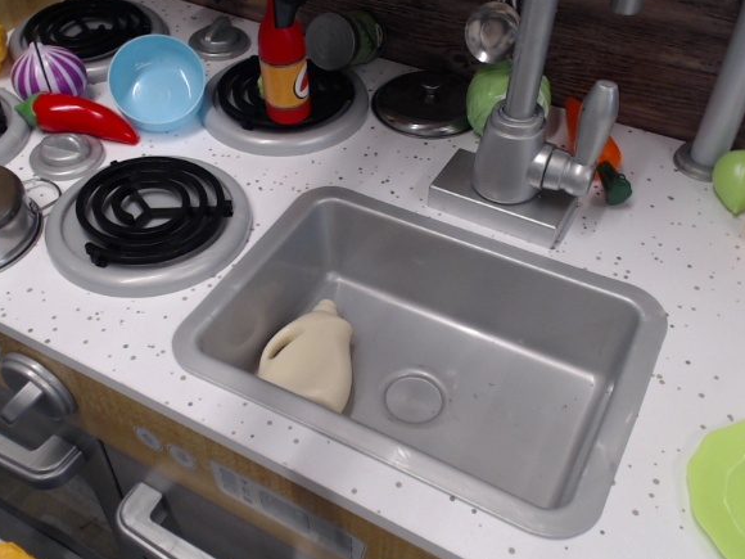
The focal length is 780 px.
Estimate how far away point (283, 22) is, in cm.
49.9
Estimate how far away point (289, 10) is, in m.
0.483
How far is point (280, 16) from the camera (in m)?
0.493
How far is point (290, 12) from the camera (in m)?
0.485
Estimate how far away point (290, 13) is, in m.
0.486
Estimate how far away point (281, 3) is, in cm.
47.9
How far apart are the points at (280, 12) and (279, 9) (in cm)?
0.2
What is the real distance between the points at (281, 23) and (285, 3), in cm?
2.5
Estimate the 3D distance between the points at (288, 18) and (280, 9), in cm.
0.8
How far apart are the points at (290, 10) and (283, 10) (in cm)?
0.6
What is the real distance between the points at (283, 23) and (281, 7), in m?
0.018
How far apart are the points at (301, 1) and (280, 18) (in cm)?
2.3
